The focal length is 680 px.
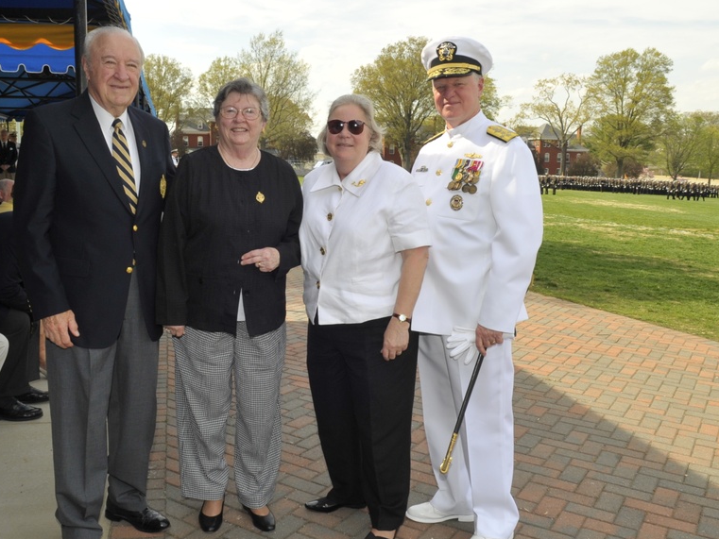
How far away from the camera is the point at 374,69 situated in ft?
211

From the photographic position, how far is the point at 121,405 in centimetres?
302

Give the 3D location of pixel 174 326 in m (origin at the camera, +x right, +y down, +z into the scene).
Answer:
(-0.79, 0.24, 2.90)

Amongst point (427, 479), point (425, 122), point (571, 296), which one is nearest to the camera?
point (427, 479)

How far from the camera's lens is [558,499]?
12.2 feet

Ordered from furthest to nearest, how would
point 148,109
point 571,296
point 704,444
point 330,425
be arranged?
point 148,109
point 571,296
point 704,444
point 330,425

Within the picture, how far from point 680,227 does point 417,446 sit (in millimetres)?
22239

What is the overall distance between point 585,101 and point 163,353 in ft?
245

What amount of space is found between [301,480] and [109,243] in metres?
1.79

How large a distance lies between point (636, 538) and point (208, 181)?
8.51 feet

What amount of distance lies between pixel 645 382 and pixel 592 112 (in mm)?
73562

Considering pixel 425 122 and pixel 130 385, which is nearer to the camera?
pixel 130 385

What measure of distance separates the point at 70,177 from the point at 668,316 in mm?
8196

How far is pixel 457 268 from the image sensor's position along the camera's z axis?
118 inches

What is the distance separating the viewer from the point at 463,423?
3.17 meters

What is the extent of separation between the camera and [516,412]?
5.09 meters

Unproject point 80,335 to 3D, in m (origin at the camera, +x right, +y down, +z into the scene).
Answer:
(-1.13, 0.27, 2.73)

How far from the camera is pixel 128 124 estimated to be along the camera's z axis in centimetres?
287

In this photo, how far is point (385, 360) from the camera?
2.96 meters

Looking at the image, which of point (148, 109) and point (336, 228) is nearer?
point (336, 228)

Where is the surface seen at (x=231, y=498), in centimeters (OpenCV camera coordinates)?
(-66, 118, 350)

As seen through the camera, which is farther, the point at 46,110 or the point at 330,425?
the point at 330,425

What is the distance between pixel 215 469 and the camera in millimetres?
3150
